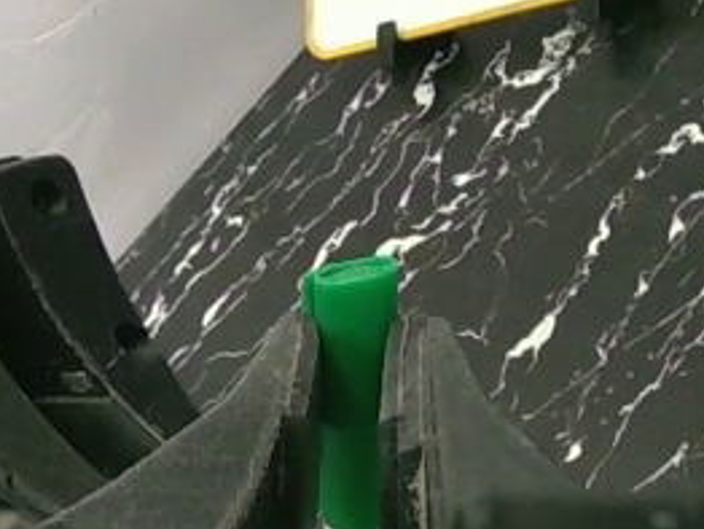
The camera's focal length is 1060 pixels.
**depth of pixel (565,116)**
568 mm

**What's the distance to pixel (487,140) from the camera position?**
598 mm

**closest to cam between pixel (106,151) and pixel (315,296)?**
pixel (315,296)

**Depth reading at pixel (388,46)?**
664 mm

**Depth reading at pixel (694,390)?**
409 mm

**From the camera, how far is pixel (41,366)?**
201 mm

